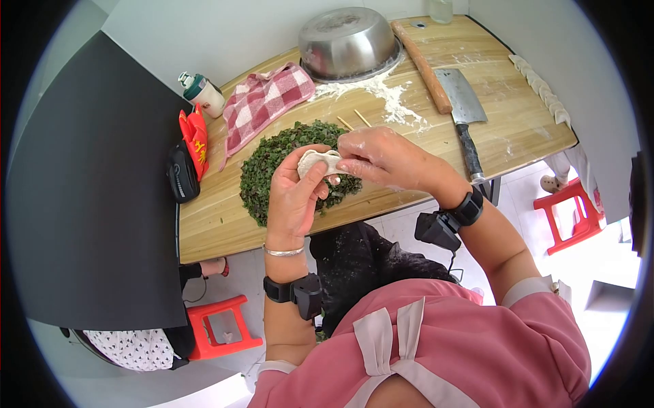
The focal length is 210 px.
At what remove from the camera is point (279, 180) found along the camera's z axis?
0.27 meters

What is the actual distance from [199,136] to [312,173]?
360mm

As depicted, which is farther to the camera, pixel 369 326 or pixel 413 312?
pixel 369 326

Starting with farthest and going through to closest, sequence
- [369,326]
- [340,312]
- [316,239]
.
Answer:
[316,239]
[340,312]
[369,326]

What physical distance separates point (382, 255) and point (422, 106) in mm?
357

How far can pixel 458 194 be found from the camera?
0.22 metres

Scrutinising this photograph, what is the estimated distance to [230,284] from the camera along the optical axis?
124.4 cm

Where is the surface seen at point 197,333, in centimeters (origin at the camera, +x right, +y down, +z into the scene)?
(-60.6, 61.1, 70.8)

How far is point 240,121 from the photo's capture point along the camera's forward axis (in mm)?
475

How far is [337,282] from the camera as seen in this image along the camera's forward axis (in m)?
0.46

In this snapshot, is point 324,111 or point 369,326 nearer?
point 369,326

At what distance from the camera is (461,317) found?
18.2 cm

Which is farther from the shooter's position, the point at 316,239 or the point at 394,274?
the point at 316,239

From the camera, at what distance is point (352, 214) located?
352mm

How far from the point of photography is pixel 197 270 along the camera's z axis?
0.99 metres

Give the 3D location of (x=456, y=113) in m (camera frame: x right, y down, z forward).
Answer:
(0.256, -0.179, 0.326)

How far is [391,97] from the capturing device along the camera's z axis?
1.264ft

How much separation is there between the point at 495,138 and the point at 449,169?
0.21 metres

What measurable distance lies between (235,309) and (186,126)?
3.273 ft

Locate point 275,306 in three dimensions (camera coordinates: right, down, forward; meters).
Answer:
(-0.076, 0.155, 0.286)

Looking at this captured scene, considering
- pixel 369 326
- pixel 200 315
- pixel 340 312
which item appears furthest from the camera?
pixel 200 315

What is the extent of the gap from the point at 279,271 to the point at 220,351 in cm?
94.8

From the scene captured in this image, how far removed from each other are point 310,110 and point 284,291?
14.83 inches
